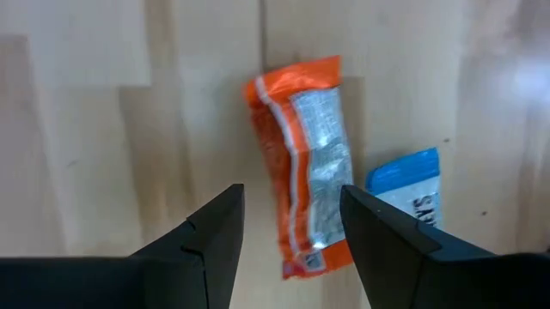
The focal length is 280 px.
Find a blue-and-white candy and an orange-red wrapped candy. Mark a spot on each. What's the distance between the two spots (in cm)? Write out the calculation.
Blue-and-white candy: at (408, 193), depth ≈ 11.6 cm
Orange-red wrapped candy: at (301, 172), depth ≈ 10.5 cm
Difference across the image ≈ 4.7 cm
Depth difference = 11.6 − 10.5 = 1.1 cm
Straight-line distance = √(difference across the image² + depth difference²) = √(4.7² + 1.1²) = 4.8 cm
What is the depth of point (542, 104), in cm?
12.9
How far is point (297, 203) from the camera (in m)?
0.108
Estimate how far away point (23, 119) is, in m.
0.107
